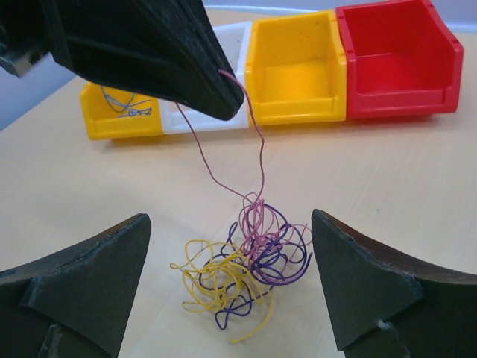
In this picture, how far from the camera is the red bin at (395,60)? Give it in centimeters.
Looks like 44 cm.
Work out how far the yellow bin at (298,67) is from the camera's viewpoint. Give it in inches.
That's 19 in.
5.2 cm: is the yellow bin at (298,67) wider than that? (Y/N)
Y
